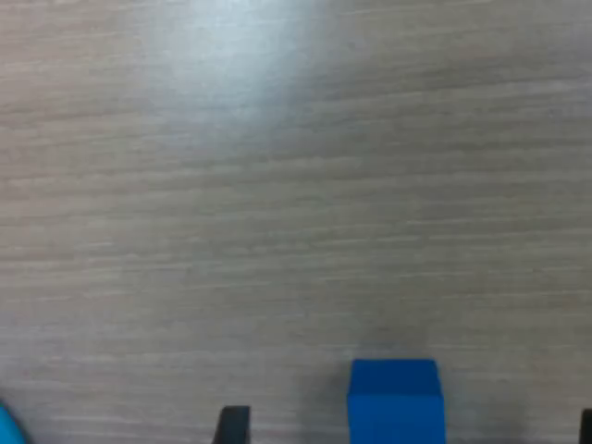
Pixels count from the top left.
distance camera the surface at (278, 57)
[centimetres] 16.9 centimetres
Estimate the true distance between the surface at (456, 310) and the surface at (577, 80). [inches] 2.9 inches
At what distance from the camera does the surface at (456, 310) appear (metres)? 0.171 metres
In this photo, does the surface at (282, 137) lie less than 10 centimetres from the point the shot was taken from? No
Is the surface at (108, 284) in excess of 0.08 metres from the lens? Yes
